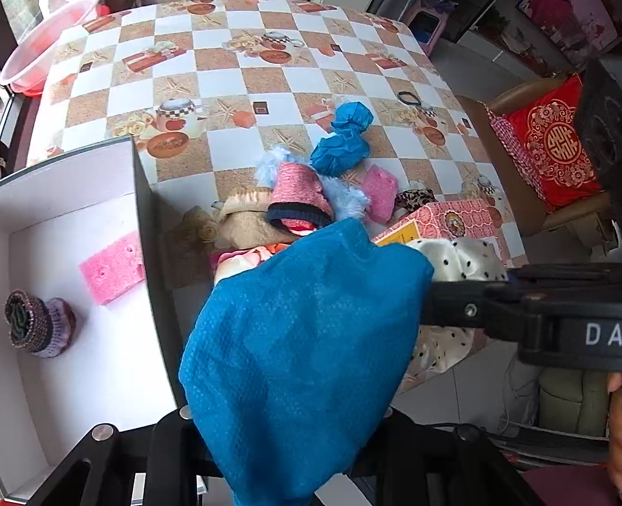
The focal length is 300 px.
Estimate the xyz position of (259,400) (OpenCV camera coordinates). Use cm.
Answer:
(-1.2, 3.5, 6.5)

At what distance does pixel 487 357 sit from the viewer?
42.76 inches

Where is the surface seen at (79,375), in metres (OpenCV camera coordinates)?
(-0.229, 0.116, 0.209)

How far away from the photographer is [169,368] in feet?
0.574

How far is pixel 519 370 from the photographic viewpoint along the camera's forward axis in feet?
3.699

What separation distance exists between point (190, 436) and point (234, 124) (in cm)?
36.2

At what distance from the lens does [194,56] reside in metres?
0.365

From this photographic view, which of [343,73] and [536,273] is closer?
[536,273]

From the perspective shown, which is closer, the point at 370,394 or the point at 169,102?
the point at 370,394

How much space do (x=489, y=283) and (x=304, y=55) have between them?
488 mm

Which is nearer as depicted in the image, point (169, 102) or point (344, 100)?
point (169, 102)

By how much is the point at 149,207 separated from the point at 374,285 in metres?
0.253

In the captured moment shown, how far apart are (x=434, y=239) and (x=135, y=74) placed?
453 mm

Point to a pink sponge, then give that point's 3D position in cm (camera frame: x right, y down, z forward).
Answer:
[113,275], at (-18.4, 1.7, 23.3)

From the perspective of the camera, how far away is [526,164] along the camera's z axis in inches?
30.28

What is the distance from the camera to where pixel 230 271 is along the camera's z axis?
23.2 cm

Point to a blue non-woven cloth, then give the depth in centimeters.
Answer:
[306, 333], 6.9 centimeters

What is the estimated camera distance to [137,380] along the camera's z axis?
228 mm

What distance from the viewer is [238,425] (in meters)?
0.061

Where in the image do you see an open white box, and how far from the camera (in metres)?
[50, 202], 0.218 metres
